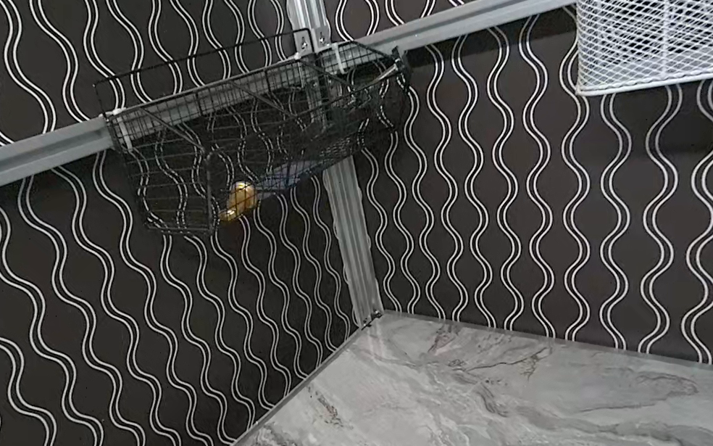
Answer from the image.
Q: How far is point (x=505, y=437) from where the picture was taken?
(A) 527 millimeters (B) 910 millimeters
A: (A) 527 millimeters
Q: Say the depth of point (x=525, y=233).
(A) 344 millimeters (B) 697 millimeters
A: (B) 697 millimeters
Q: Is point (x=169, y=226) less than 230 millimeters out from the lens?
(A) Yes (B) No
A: (B) No
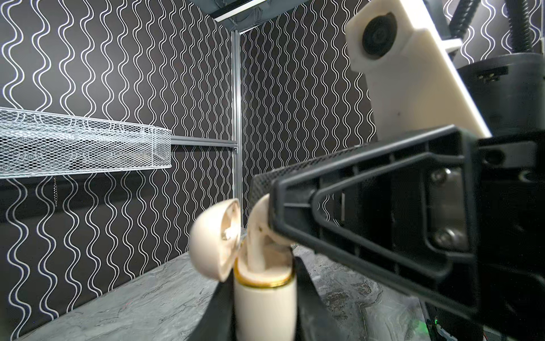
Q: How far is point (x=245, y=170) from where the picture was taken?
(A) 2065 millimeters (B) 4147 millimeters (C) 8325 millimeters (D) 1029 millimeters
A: (D) 1029 millimeters
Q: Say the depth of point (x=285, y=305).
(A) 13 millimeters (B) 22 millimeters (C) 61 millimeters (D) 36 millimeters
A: (C) 61 millimeters
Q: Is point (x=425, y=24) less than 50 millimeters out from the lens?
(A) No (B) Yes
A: (A) No
